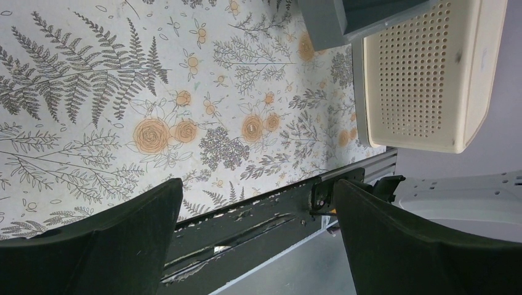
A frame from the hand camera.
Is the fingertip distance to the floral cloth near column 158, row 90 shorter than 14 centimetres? No
